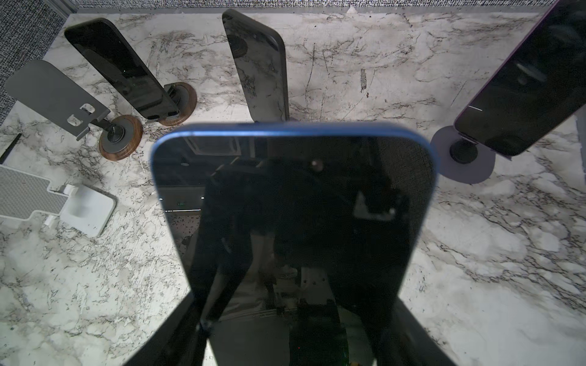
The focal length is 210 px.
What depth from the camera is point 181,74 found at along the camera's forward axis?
1.441ft

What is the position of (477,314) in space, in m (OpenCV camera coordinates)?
(0.228, 0.154, 0.243)

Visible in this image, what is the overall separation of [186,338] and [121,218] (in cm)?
39.9

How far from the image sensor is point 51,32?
0.60 metres

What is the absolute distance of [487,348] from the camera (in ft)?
0.76

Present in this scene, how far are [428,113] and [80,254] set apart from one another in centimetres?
62.3

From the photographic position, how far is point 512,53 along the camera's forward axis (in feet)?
0.64

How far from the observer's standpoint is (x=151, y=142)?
40.1cm

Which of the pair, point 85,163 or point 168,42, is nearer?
point 85,163

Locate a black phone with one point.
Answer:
(116, 66)

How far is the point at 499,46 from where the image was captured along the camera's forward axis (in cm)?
33.5

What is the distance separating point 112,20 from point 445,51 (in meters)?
0.78

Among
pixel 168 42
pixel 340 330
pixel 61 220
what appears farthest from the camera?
pixel 168 42

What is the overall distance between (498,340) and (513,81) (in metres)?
0.26

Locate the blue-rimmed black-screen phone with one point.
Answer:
(295, 206)

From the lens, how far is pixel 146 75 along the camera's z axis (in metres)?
0.31

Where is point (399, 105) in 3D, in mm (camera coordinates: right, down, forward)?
(188, -107, 334)

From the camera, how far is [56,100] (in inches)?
12.66

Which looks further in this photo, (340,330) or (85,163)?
(85,163)
